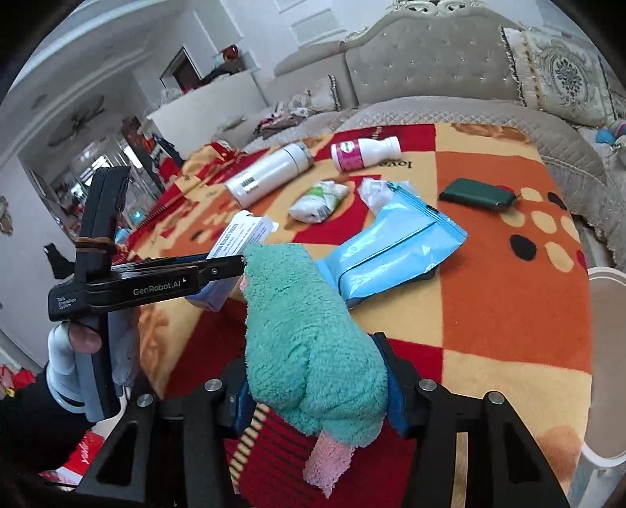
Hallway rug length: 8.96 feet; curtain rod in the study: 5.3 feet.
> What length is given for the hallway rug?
The hallway rug is given as 8.96 feet long.
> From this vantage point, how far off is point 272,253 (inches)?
Roughly 5.2 inches.
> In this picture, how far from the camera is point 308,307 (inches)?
Looks like 3.7 inches.
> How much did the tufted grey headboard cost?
I can't tell its price from the photo.
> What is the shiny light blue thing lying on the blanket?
It looks like a soft plastic packet or pouch.
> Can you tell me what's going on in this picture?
A gripper holds a fluffy cloth over a bed with a colourful checked blanket, where bottles, packets and other small items are scattered, while a gloved hand holds a black device on the left.
